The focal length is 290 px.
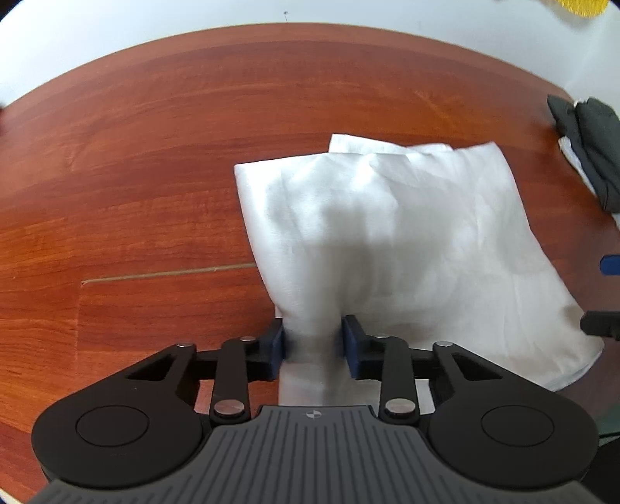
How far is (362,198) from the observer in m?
0.173

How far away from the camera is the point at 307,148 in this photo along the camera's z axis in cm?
25.8

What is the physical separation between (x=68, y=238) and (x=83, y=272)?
43mm

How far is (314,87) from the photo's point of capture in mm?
308

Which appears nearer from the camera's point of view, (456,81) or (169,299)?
(169,299)

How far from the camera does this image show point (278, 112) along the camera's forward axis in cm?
27.8

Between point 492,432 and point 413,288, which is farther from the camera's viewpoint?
point 413,288

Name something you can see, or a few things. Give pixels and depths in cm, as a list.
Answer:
- wooden table (154,154): 23.3 cm
- white garment (407,232): 17.6 cm

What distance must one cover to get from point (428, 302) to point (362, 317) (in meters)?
0.047

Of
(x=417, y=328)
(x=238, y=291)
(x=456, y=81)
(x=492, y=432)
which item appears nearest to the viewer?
(x=492, y=432)

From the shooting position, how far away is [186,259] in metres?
0.195

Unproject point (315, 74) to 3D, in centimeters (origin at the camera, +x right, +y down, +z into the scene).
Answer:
(-0.5, -23.5, 32.3)

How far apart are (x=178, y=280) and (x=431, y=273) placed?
17.1cm

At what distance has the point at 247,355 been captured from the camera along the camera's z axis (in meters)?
0.100

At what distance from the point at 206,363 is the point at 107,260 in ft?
0.526

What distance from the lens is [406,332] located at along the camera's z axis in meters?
0.165

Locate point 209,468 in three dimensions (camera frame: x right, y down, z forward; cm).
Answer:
(-2.2, 4.3, 4.5)

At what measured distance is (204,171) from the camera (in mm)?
231
